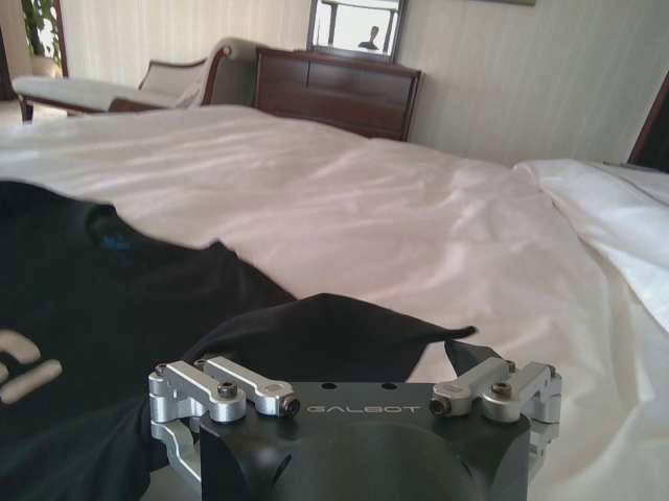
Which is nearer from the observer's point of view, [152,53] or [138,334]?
[138,334]

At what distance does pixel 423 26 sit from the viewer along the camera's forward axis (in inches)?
116.01

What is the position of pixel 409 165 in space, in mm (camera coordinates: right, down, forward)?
(197, -221, 1010)

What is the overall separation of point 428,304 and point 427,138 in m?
3.032

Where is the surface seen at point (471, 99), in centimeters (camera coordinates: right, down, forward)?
(106.4, -116.3, 304.2)

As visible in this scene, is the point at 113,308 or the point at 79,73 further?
the point at 79,73

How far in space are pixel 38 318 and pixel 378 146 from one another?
1.019 m

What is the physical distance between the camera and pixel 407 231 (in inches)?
23.58

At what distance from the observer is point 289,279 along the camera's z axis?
430 millimetres

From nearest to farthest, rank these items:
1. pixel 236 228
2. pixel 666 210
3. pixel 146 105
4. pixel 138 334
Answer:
pixel 138 334 → pixel 236 228 → pixel 666 210 → pixel 146 105

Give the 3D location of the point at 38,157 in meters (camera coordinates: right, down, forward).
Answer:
(-0.456, -0.153, 0.634)

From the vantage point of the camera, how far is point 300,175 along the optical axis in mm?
786

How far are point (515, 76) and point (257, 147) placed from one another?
8.863ft

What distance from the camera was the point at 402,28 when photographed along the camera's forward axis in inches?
117.43

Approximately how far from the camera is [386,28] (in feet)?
9.781

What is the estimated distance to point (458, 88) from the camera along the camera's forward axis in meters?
3.038

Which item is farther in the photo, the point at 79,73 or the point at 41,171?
the point at 79,73

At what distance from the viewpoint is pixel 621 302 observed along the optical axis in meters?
0.514

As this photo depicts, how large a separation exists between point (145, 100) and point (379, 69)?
5.738ft

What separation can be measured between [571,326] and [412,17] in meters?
3.116

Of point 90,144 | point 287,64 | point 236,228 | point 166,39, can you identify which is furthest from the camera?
point 166,39

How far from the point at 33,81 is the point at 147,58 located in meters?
0.901

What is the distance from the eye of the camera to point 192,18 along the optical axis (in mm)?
3333
